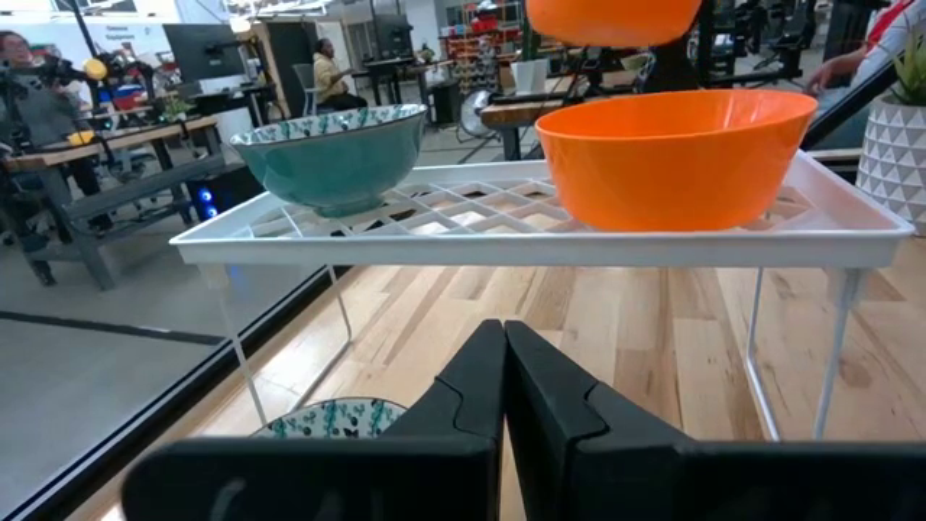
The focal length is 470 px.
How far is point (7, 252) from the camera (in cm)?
355.5
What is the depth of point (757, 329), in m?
0.353
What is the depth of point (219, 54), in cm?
294.1
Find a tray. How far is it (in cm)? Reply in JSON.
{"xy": [473, 214], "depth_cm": 27.0}
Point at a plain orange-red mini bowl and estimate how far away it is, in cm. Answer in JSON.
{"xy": [670, 161], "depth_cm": 18.1}
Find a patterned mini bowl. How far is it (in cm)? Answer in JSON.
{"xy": [326, 159], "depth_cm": 25.6}
